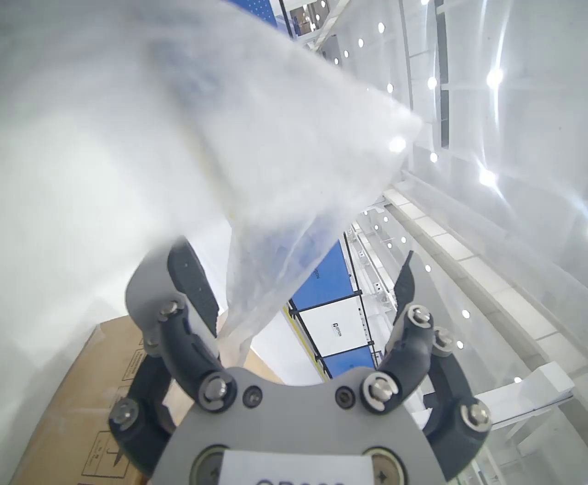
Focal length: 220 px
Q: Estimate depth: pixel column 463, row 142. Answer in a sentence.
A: The range from the camera to pixel column 463, row 142 is 483 cm.
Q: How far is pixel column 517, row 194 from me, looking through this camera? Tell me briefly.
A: Pixel column 517, row 194 is at a depth of 393 cm.
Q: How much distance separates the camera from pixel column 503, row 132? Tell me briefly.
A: The depth of pixel column 503, row 132 is 387 cm.
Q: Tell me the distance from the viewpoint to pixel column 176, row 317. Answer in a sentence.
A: The photo places pixel column 176, row 317 at a depth of 8 cm.
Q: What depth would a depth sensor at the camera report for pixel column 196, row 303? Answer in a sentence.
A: Looking through the camera, pixel column 196, row 303 is about 9 cm away.
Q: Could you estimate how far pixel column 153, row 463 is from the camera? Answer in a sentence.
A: The distance from the camera to pixel column 153, row 463 is 5 cm.
